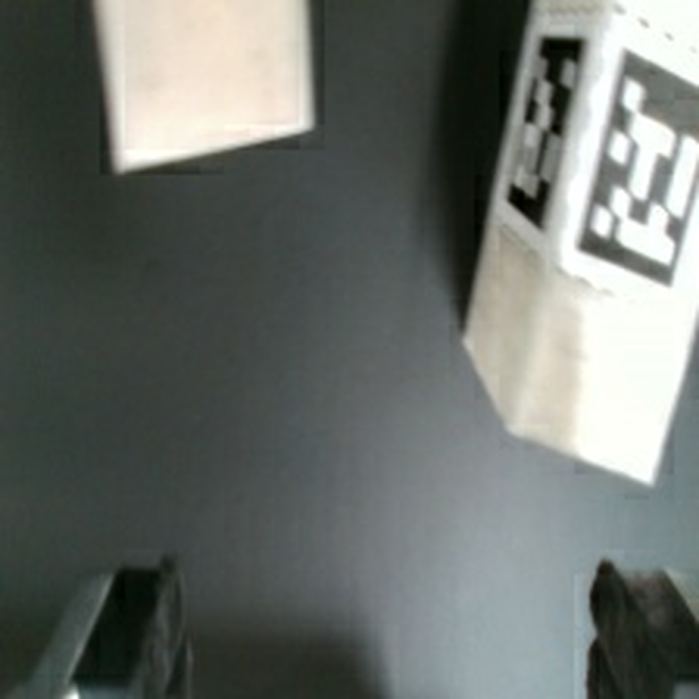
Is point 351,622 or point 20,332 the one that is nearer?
point 20,332

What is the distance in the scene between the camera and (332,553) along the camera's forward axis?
12.7cm

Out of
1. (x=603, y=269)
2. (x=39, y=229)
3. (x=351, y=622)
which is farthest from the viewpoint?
(x=351, y=622)

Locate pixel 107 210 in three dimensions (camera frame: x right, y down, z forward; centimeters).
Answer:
(-5.3, -1.6, 10.7)

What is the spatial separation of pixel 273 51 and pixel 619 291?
0.063 m

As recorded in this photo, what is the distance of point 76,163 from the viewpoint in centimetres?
10.5

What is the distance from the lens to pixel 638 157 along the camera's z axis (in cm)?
8.3

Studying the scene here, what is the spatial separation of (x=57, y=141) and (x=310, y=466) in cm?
6.8

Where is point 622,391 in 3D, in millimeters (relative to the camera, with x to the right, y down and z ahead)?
(49, 5, 90)

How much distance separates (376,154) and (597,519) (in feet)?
0.267

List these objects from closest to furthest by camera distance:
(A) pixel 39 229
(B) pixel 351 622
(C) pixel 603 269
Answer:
1. (C) pixel 603 269
2. (A) pixel 39 229
3. (B) pixel 351 622

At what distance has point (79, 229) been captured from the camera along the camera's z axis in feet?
0.352

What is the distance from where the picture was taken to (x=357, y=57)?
10.5 centimetres

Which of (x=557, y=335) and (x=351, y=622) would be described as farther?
(x=351, y=622)

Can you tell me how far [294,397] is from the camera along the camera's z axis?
0.389 feet

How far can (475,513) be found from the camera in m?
0.129

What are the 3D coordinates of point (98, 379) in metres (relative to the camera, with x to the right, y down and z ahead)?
(-0.059, 0.005, 0.114)

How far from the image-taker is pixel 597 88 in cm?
8.0

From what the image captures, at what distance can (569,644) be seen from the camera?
0.456 feet

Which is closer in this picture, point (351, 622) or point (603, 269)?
point (603, 269)

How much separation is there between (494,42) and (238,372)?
0.233ft

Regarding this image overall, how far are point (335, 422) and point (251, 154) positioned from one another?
0.134 feet
